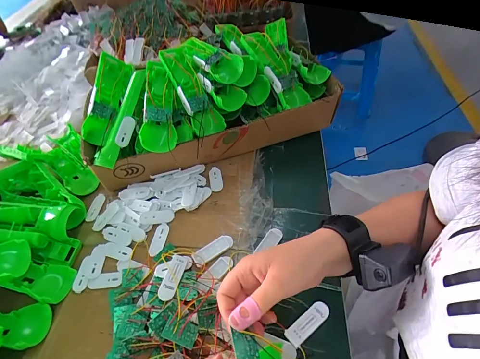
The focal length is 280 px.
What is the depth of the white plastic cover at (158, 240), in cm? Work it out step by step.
Edge pixels: (165, 223), (152, 257)
Real span ≈ 5.2 cm
Span in the image = √((165 − 152)² + (257 − 223)²) = 36 px
Distance = focal length × real span / span in the image = 280 × 5.2 / 36 = 40.4 cm
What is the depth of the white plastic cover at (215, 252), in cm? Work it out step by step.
Edge pixels: (193, 261), (232, 238)
Real span ≈ 6.2 cm
Span in the image = √((232 − 193)² + (261 − 238)²) = 45 px
Distance = focal length × real span / span in the image = 280 × 6.2 / 45 = 38.6 cm
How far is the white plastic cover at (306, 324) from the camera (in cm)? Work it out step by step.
Edge pixels: (289, 341), (326, 304)
Real span ≈ 6.1 cm
Span in the image = √((326 − 289)² + (341 − 304)²) = 52 px
Distance = focal length × real span / span in the image = 280 × 6.1 / 52 = 32.8 cm
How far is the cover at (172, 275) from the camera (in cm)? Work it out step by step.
Edge pixels: (181, 255), (161, 300)
Real span ≈ 6.2 cm
Span in the image = √((181 − 161)² + (300 − 255)²) = 49 px
Distance = focal length × real span / span in the image = 280 × 6.2 / 49 = 35.4 cm
